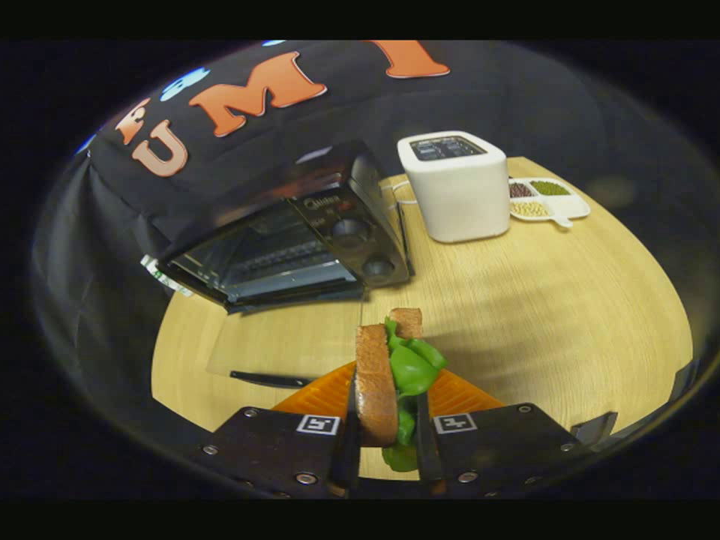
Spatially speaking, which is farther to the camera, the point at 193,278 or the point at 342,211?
the point at 193,278

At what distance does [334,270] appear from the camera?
327 mm

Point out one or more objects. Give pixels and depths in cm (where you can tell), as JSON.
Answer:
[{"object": "sandwich", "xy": [381, 382], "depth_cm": 9.8}, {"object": "open toaster oven", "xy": [283, 240]}]

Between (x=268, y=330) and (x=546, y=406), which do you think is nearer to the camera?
(x=546, y=406)

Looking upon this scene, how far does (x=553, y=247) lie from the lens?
233 mm

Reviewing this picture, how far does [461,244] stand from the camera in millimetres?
296

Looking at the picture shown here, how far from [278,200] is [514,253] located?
0.266 meters

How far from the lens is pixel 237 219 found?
219 mm

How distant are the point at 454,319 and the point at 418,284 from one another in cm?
6.8

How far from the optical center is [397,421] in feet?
0.276

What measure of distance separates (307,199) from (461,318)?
8.10 inches

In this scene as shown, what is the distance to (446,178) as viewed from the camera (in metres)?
0.223

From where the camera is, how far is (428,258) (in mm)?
308

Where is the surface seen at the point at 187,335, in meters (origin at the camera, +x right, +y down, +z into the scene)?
(-0.453, 0.183, 0.496)

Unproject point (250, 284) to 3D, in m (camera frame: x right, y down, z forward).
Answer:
(-0.191, 0.027, 0.398)

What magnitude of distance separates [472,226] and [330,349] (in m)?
0.249

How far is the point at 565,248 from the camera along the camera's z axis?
0.224 metres

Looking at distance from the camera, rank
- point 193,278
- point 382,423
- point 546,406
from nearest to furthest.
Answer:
point 382,423, point 546,406, point 193,278
